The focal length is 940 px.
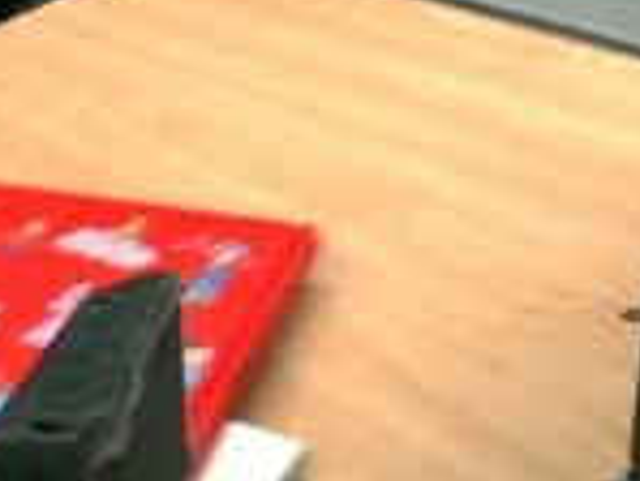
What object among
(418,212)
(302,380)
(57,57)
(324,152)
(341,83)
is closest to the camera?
(302,380)

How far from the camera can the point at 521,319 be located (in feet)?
1.108

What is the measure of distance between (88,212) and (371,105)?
0.163 m

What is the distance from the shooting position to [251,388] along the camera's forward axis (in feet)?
1.043

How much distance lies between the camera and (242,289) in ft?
1.048

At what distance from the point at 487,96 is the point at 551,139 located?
4.8 centimetres

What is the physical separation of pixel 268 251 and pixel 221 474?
0.093 m

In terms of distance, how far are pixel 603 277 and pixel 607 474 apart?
3.70 inches

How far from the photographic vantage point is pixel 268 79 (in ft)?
1.616

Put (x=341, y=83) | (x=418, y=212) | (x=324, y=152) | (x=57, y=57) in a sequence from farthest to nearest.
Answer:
(x=57, y=57)
(x=341, y=83)
(x=324, y=152)
(x=418, y=212)

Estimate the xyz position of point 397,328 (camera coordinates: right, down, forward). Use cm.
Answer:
(2.8, 3.2, 33.7)

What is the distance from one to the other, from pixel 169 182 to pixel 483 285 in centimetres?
15.2

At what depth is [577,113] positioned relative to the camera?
17.61 inches

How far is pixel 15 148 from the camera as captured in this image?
45.3 centimetres

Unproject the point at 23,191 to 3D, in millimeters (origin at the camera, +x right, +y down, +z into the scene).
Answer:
(-121, -20, 383)

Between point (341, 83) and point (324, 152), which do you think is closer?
point (324, 152)

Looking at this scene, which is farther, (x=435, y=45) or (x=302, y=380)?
(x=435, y=45)

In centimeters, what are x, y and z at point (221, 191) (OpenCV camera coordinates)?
(-4.3, -2.1, 41.3)

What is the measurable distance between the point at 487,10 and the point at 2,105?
56.65 inches

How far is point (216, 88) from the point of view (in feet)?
1.600

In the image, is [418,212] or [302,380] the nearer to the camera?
[302,380]

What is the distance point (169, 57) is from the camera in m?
0.517

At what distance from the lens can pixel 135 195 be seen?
1.359 ft
